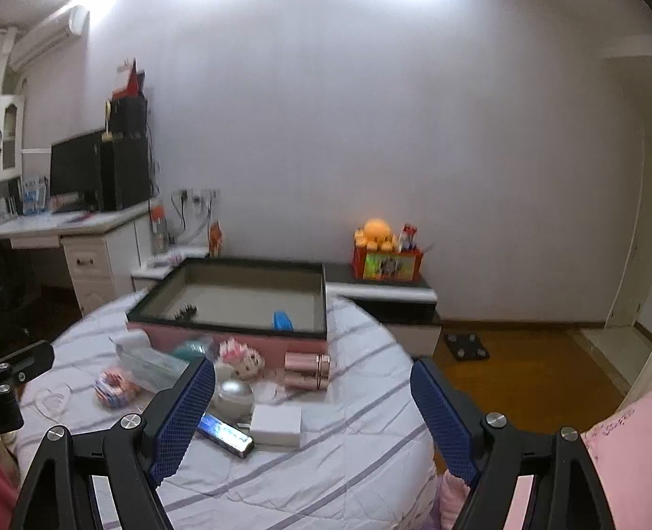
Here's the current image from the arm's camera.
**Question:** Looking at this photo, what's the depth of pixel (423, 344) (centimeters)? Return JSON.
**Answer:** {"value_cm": 135.0}

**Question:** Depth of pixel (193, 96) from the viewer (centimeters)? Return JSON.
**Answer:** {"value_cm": 124.4}

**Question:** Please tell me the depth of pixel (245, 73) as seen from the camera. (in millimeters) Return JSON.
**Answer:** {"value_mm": 1221}

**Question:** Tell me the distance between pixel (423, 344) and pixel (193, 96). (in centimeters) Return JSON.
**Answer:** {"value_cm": 174.3}

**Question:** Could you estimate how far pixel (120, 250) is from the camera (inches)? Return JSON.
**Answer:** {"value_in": 42.9}

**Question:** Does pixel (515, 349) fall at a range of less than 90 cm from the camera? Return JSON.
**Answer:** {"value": false}

